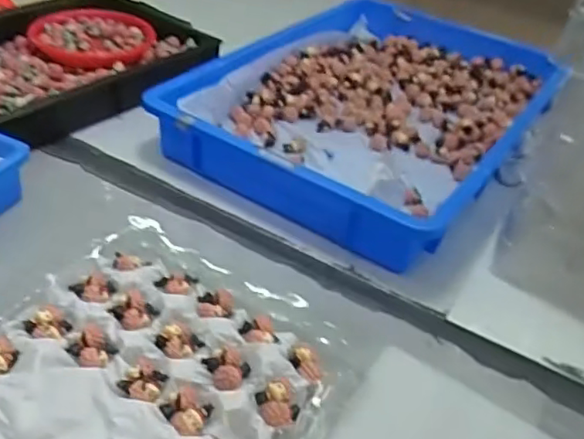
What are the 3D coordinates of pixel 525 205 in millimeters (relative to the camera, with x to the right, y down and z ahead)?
(234, -14, 625)

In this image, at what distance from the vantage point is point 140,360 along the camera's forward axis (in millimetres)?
456

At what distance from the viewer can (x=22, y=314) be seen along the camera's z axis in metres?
0.477

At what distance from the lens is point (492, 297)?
2.139ft

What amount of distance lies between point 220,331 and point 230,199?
26.1 centimetres

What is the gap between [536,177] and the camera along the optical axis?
0.615 meters

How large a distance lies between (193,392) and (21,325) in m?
0.153

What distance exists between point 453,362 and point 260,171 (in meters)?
0.288

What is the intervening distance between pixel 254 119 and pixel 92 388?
19.22 inches

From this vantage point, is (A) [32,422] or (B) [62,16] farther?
(B) [62,16]

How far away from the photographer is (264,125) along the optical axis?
2.681ft

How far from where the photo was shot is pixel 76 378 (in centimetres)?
42.2

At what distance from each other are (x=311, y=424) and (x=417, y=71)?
696 mm

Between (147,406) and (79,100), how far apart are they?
471 mm

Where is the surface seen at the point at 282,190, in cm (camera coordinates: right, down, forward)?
(-1.1, -3.2, 67.4)

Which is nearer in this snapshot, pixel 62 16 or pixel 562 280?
pixel 562 280

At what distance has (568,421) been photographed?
51.2cm

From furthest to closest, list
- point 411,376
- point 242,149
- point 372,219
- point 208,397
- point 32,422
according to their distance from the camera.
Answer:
point 242,149
point 372,219
point 411,376
point 208,397
point 32,422

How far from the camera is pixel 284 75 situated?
2.982 feet

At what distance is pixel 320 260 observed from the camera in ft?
2.105

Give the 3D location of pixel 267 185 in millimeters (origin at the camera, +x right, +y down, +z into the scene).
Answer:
(-28, -38, 686)

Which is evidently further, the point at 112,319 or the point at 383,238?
the point at 383,238

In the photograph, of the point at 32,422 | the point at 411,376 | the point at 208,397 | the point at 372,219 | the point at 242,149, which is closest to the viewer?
the point at 32,422
